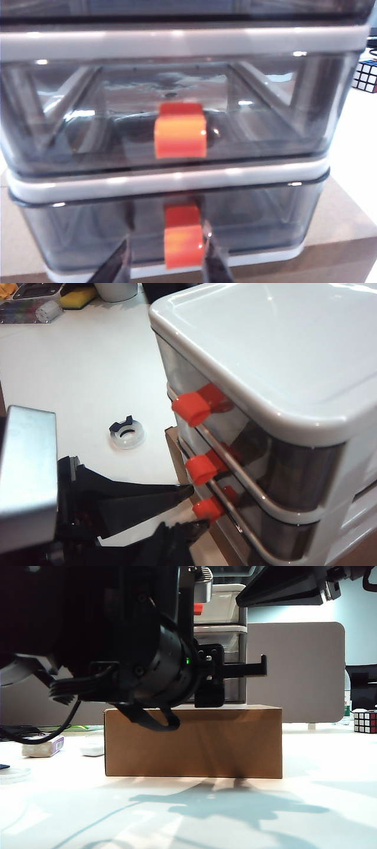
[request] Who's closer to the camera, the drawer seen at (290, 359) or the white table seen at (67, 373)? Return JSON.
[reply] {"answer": "drawer"}
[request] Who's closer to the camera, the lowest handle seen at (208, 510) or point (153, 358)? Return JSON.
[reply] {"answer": "lowest handle seen at (208, 510)"}
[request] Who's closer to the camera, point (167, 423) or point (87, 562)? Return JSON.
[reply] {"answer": "point (87, 562)"}
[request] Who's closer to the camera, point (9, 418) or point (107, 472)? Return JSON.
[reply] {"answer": "point (9, 418)"}
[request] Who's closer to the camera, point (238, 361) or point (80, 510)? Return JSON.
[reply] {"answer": "point (238, 361)"}
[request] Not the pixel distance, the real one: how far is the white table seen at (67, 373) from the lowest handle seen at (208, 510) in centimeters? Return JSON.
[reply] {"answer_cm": 51.5}
